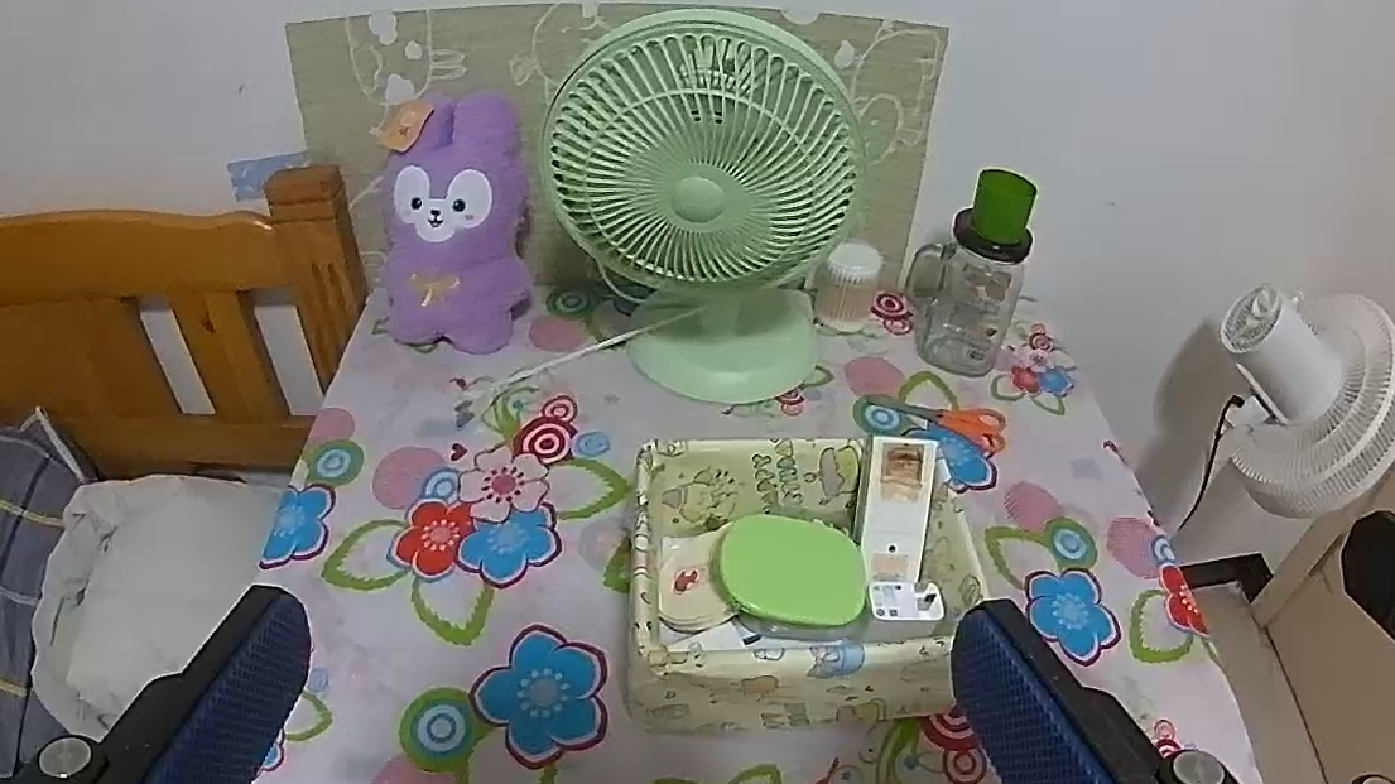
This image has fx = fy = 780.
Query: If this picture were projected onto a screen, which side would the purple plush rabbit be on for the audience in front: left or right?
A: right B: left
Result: B
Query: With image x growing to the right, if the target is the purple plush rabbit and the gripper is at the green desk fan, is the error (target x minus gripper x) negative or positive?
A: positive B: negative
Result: B
